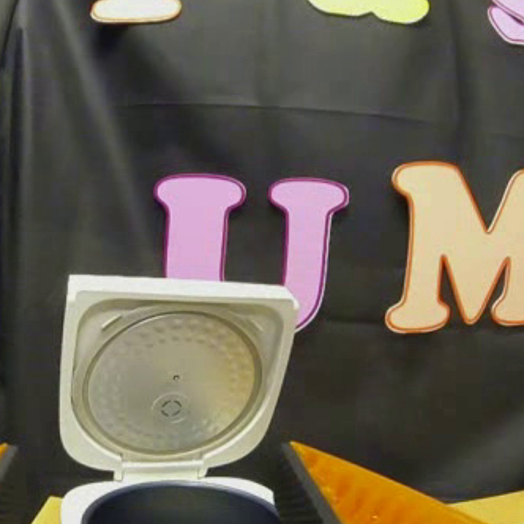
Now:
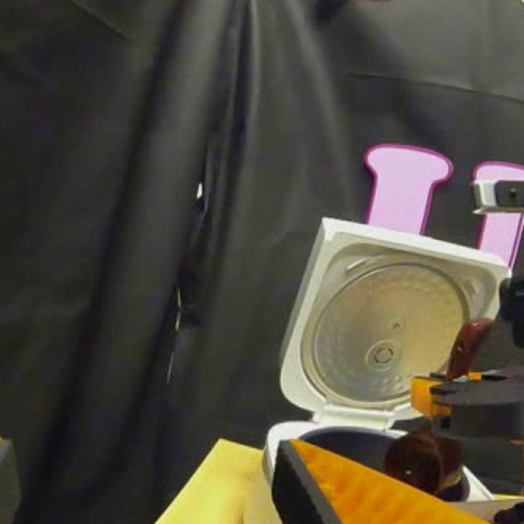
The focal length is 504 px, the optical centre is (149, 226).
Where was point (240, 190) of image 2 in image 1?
[22, 243]
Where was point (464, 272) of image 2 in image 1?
[243, 312]
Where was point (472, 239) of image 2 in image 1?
[271, 264]
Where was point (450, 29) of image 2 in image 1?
[234, 44]
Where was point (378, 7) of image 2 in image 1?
[158, 30]
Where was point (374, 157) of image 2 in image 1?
[164, 189]
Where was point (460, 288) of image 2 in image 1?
[240, 329]
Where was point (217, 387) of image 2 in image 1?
[41, 445]
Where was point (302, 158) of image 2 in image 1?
[85, 201]
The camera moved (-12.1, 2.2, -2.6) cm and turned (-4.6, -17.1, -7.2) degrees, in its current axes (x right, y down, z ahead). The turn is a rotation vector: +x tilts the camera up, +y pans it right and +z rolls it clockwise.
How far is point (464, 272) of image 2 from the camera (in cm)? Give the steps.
Same point in image 1: (243, 312)
Lens distortion: too large to triangulate
Estimated depth ≈ 46.6 cm
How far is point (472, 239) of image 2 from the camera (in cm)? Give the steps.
Same point in image 1: (271, 264)
Lens distortion: too large to triangulate
Estimated depth ≈ 74.8 cm
